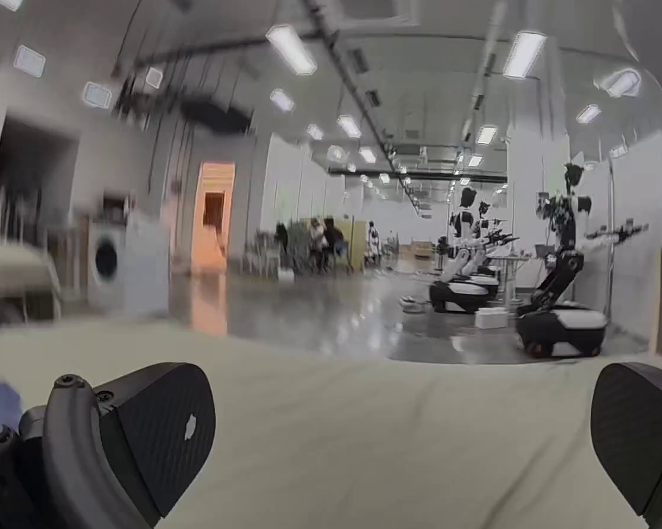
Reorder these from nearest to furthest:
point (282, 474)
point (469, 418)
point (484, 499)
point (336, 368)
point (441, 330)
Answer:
point (484, 499) < point (282, 474) < point (469, 418) < point (336, 368) < point (441, 330)

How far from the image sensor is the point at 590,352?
6.326 feet

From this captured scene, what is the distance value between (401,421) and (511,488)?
30.1cm

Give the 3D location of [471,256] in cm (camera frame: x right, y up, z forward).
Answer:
(172.1, 7.3, 392.7)

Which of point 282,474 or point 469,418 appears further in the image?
point 469,418

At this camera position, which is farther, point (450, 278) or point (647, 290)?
point (450, 278)

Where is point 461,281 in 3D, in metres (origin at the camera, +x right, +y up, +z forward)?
(1.631, -0.241, 4.065)

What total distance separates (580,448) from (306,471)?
0.449 m

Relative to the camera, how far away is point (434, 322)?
3.542 m

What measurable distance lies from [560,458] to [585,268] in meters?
3.955

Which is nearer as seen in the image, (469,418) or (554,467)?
(554,467)

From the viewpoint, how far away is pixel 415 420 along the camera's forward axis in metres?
0.650

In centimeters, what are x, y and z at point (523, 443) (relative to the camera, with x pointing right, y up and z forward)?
(31.3, -33.1, 48.1)

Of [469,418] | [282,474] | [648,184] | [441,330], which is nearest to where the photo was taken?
[282,474]

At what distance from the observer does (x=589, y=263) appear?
316.9 cm

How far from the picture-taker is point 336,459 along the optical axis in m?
0.531

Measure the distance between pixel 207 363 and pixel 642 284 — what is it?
3172 millimetres

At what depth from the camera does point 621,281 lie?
2438 millimetres

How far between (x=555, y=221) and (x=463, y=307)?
5.897ft

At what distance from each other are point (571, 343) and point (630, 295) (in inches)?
41.76

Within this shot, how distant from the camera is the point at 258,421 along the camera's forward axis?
68.2cm

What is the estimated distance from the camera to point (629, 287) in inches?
90.21

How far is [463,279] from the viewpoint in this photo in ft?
13.596
